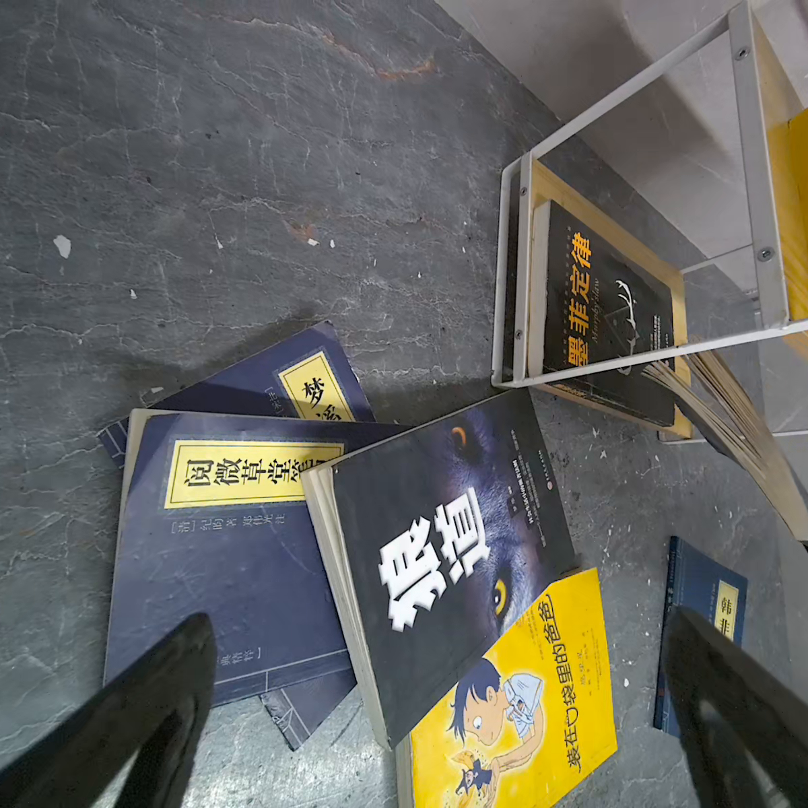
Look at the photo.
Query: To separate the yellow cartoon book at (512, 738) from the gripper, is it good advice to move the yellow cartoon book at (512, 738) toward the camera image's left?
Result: No.
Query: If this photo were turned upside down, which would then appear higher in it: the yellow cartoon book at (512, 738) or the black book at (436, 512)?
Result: The yellow cartoon book.
